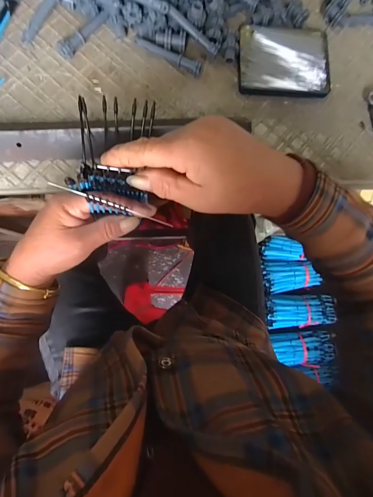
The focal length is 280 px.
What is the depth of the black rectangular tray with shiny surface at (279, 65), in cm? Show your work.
Endpoints: (238, 62), (329, 62)
Physical size ≈ 12.5 cm
Apparent size = 329 − 238 = 91 px
Depth = focal length × physical size / apparent size = 280 × 12.5 / 91 = 38.5 cm
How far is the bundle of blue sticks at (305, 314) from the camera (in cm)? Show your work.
Endpoints: (266, 312), (335, 312)
Physical size ≈ 25.6 cm
Apparent size = 335 − 266 = 69 px
Depth = focal length × physical size / apparent size = 280 × 25.6 / 69 = 103.9 cm
